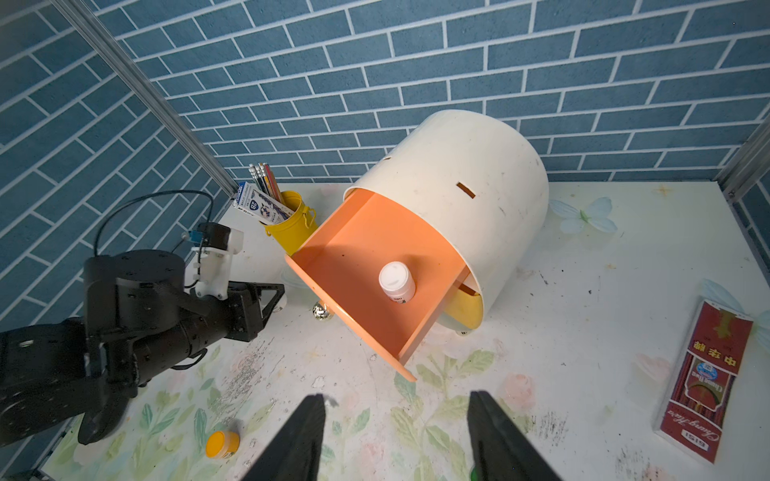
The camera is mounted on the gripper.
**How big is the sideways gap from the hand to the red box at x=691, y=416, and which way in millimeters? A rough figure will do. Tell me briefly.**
357 mm right or so.

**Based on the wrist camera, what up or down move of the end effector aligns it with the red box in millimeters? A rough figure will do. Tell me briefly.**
221 mm down in the tool frame.

